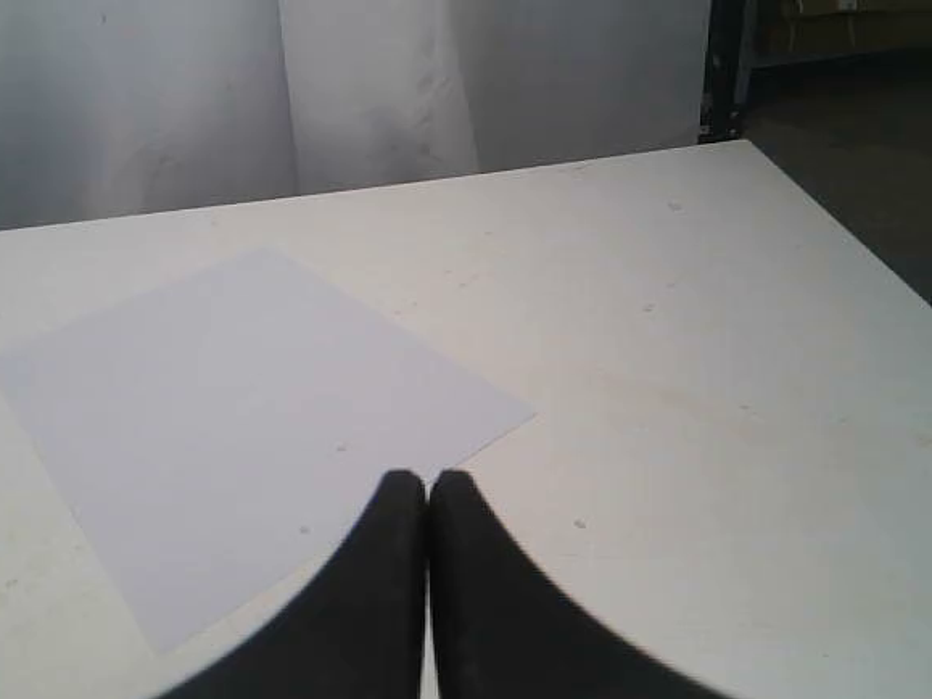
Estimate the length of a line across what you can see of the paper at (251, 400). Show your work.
Physical size ≈ 20.6 cm
Endpoints: (72, 509), (385, 321)
Apparent size = sqrt((385 - 72)^2 + (509 - 321)^2) = 365 px
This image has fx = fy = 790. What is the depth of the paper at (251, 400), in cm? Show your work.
Distance from the camera = focal length * physical size / apparent size = 790 * 20.6 / 365 = 44.6 cm
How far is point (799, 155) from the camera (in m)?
2.238
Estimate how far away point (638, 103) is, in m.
0.771
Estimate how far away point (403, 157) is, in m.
0.748
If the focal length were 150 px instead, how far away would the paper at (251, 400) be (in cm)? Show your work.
Distance from the camera = focal length * physical size / apparent size = 150 * 20.6 / 365 = 8.5 cm
